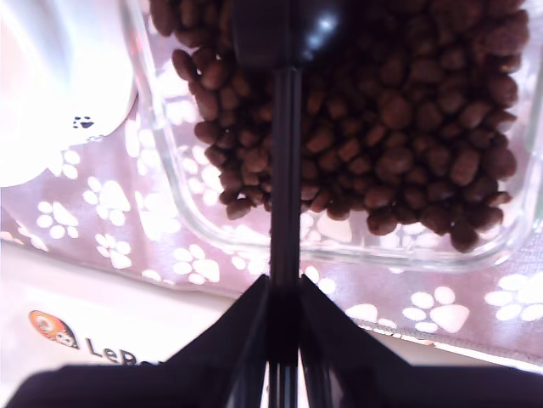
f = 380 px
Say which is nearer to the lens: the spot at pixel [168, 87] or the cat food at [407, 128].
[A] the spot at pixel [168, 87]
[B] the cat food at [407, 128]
[B]
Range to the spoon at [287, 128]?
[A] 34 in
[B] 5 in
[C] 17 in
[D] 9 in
[B]
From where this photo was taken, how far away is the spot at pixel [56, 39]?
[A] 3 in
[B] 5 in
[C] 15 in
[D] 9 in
[B]
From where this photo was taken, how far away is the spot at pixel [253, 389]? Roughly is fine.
4 in
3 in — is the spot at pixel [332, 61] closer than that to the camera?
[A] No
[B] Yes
[A]
